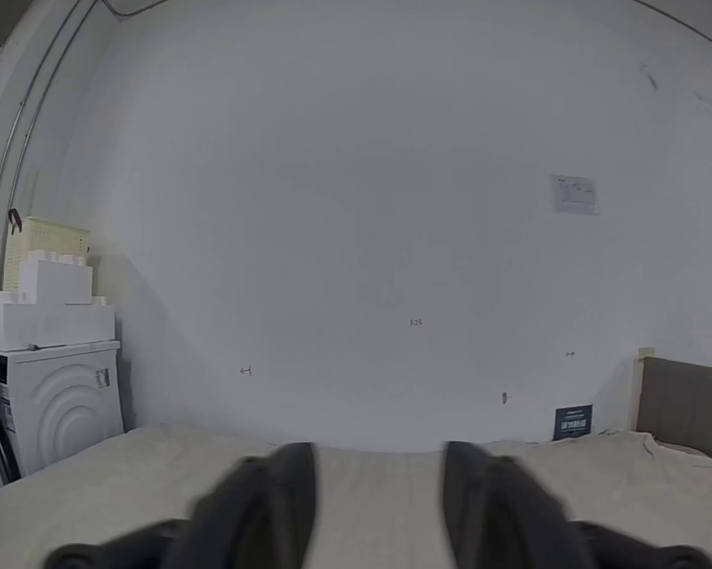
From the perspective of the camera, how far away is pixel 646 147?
3.535 ft

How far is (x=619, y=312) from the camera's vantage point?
1.051 meters

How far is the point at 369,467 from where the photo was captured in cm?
93.8

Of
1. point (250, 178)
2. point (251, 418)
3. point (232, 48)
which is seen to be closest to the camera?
point (251, 418)

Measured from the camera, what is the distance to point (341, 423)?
1145mm

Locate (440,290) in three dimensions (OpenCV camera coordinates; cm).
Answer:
(30.3, 1.9, 115.1)

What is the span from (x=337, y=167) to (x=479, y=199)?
0.559m

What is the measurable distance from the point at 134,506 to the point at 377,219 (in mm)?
1179

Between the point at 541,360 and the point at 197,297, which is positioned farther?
the point at 197,297

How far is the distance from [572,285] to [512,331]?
12.29 inches

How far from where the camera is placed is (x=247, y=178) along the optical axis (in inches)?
50.44

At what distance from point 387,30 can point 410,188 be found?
0.867 meters

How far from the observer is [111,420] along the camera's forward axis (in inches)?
41.91

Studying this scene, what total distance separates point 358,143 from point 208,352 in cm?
102.3

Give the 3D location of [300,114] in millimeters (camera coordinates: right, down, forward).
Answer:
(-244, -724, 1280)

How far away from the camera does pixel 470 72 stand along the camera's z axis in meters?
1.208

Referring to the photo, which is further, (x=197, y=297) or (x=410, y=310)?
(x=197, y=297)

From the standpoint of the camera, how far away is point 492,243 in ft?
3.749

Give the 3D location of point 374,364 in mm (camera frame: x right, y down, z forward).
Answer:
(65, 288, 1154)

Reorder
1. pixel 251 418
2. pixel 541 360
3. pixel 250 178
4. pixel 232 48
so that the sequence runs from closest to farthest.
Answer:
pixel 541 360 < pixel 251 418 < pixel 250 178 < pixel 232 48

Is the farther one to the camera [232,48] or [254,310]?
[232,48]

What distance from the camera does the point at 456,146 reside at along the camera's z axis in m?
1.189

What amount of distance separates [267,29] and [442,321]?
1.688 m
